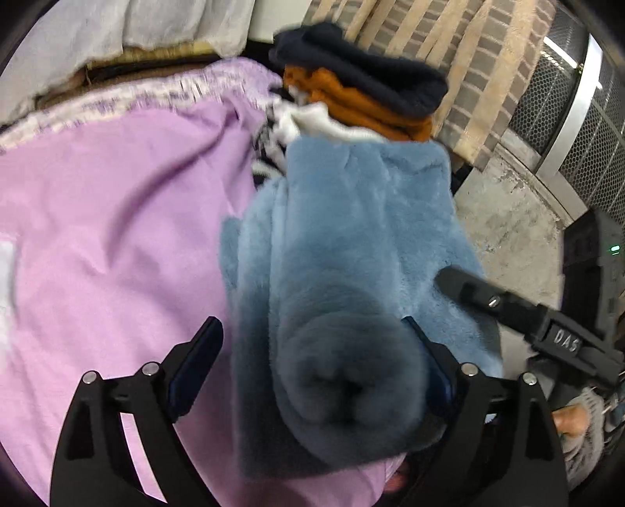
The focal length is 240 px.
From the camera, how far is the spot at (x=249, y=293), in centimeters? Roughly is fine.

About 11 cm

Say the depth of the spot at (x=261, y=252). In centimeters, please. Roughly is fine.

About 12 cm

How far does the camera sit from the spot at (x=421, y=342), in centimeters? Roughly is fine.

About 8 cm

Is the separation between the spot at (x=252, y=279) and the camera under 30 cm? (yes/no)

Yes

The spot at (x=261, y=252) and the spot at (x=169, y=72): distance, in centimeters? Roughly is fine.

About 76 cm

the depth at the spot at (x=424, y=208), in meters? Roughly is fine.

About 0.15 m

